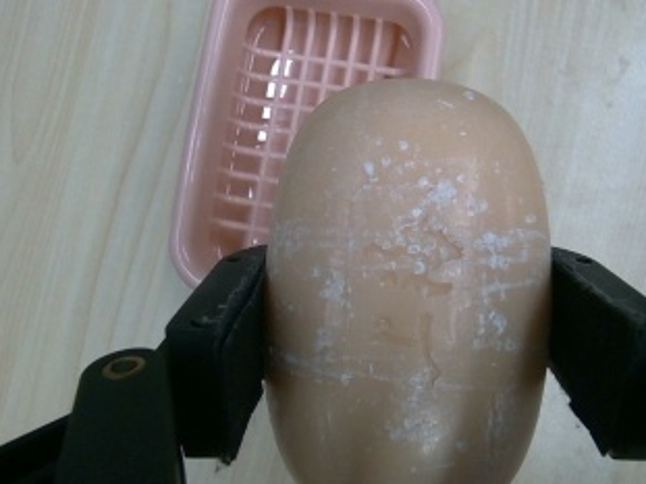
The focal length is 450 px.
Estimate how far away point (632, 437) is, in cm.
7.0
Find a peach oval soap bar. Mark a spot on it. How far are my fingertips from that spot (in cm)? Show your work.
Where the fingertips would meet: pixel (402, 279), depth ~ 11.4 cm
Peach oval soap bar: pixel (408, 260), depth ~ 7.4 cm
Ahead = object depth - fingertip depth = 7.4 - 11.4 = -4.0 cm
Right of the fingertips ~ -0.2 cm
Down from the fingertips ~ -0.6 cm
Straight-line distance = sqrt(ahead**2 + right**2 + down**2) = sqrt((-4.0)**2 + (-0.2)**2 + (-0.6)**2) = 4.0 cm
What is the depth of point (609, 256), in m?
0.181
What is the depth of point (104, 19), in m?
0.197
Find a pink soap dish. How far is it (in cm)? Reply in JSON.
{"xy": [291, 48], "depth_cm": 17.6}
